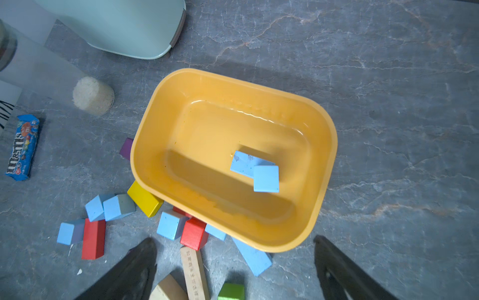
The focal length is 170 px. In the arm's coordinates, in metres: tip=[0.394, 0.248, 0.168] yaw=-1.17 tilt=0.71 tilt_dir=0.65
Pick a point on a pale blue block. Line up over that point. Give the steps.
Pale blue block: pixel (243, 163)
Where the gripper would land: (257, 211)
Offset right in the image ≈ -0.017 m
Offset up in the image ≈ 0.063 m
Image right, in the arm's axes = (cos(yaw), sin(yaw)) = (cos(-1.17), sin(-1.17)) = (0.390, -0.921)
Image up, in the arm's axes = (-sin(yaw), cos(yaw)) = (0.921, 0.390)
Move = offset right * image right + offset up * image up = -0.017 * (0.390, -0.921) + 0.063 * (0.921, 0.390) = (0.051, 0.040) m
Target = tip + move = (0.394, 0.248) + (0.051, 0.040) = (0.445, 0.288) m
Distance to move = sqrt(0.051^2 + 0.040^2) = 0.065 m
Already lined up (within 0.02 m)? 0.065 >= 0.02, so no
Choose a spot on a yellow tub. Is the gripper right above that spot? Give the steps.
Yellow tub: pixel (212, 115)
Where the gripper would land: (257, 211)
Offset right in the image ≈ -0.072 m
Offset up in the image ≈ 0.141 m
Image right, in the arm's axes = (cos(yaw), sin(yaw)) = (cos(-1.17), sin(-1.17)) = (0.390, -0.921)
Image up, in the arm's axes = (-sin(yaw), cos(yaw)) = (0.921, 0.390)
Move = offset right * image right + offset up * image up = -0.072 * (0.390, -0.921) + 0.141 * (0.921, 0.390) = (0.102, 0.121) m
Target = tip + move = (0.394, 0.248) + (0.102, 0.121) = (0.496, 0.369) m
Distance to move = sqrt(0.102^2 + 0.121^2) = 0.158 m
Lined up (within 0.02 m)? 0.158 >= 0.02, so no
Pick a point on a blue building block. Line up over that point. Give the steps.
Blue building block: pixel (70, 232)
Where the gripper would land: (257, 211)
Offset right in the image ≈ -0.303 m
Offset up in the image ≈ -0.038 m
Image right, in the arm's axes = (cos(yaw), sin(yaw)) = (cos(-1.17), sin(-1.17)) = (0.390, -0.921)
Image up, in the arm's axes = (-sin(yaw), cos(yaw)) = (0.921, 0.390)
Move = offset right * image right + offset up * image up = -0.303 * (0.390, -0.921) + (-0.038) * (0.921, 0.390) = (-0.153, 0.264) m
Target = tip + move = (0.394, 0.248) + (-0.153, 0.264) = (0.241, 0.512) m
Distance to move = sqrt((-0.153)^2 + 0.264^2) = 0.305 m
Already lined up (within 0.02 m)? 0.305 >= 0.02, so no
